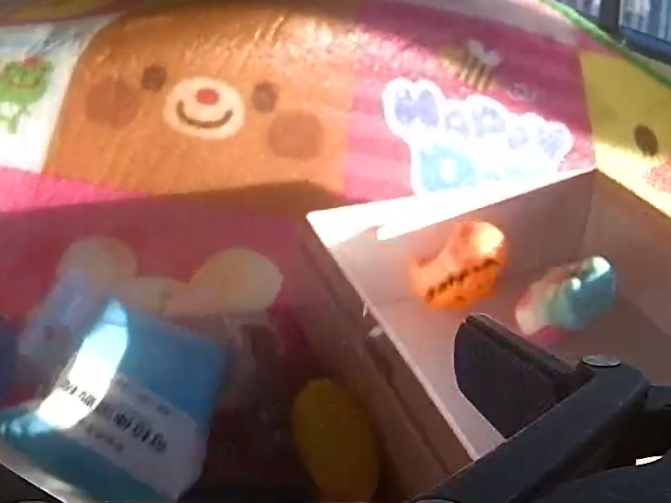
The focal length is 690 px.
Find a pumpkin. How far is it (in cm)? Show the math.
Position in the image: (461, 264)
Endpoints: (425, 302), (504, 233)
Size in pixels = √((504 - 425)² + (302 - 233)²) = 105 px
Real size ≈ 5.6 cm
Depth = focal length · real size / size in pixels = 690 · 5.6 / 105 = 36.8 cm
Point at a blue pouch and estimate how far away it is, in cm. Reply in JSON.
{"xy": [113, 401], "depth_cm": 24.7}
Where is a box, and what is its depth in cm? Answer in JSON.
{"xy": [644, 273], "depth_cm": 33.8}
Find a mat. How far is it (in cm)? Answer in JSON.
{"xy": [195, 108], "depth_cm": 45.6}
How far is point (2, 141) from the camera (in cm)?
44.1
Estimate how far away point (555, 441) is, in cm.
7.2
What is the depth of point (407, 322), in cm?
34.7
